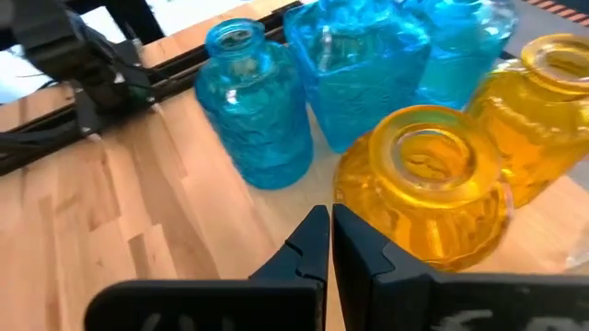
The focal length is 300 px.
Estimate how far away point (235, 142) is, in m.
0.177
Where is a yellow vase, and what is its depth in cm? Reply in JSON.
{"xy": [528, 106], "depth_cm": 13.5}
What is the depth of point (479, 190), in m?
0.098
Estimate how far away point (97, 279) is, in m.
0.352
